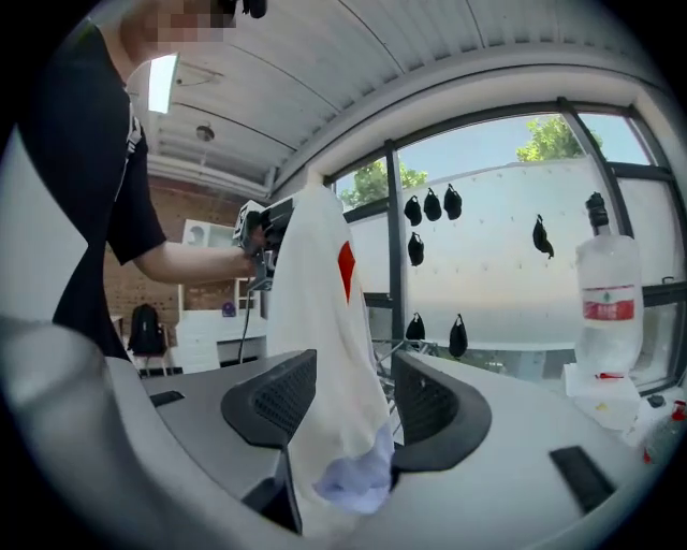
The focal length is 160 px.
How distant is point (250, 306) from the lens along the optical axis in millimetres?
2091

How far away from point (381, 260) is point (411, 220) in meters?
0.412

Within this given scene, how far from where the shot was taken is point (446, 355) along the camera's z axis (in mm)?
1012

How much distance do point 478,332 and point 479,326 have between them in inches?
1.76

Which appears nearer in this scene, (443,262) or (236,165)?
(443,262)

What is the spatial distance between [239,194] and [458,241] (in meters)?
2.858

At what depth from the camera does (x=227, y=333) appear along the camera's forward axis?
4.686ft

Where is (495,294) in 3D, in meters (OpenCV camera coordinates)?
(0.914, 0.129, 0.837)

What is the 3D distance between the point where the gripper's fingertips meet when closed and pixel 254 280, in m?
0.206

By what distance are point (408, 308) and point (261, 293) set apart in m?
2.186

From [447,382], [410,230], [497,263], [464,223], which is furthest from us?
[410,230]

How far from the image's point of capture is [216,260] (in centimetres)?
24.3

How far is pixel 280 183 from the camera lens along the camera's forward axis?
2109 millimetres

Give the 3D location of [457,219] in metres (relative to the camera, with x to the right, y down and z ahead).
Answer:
(0.751, -0.392, 1.007)

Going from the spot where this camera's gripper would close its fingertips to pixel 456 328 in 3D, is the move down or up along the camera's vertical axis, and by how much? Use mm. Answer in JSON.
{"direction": "down", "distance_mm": 312}

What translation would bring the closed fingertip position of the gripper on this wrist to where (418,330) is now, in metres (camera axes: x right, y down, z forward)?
(0.502, 0.366, 1.034)

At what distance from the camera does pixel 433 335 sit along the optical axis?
1.088 m

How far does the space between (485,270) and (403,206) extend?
79.7 centimetres

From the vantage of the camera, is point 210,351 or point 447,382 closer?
point 447,382

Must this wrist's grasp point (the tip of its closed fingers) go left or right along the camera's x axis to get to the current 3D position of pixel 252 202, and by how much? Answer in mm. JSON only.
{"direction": "left", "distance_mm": 166}

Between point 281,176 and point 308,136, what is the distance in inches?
27.24

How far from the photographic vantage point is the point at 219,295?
5.916 ft

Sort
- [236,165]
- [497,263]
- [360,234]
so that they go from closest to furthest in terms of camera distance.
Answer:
[497,263] < [360,234] < [236,165]

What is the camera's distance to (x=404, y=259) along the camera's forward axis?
1231mm

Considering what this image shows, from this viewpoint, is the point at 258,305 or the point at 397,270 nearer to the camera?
the point at 397,270

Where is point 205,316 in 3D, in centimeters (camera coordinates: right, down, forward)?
(-188.0, 53.5, 163.3)

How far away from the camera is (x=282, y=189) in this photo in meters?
2.181
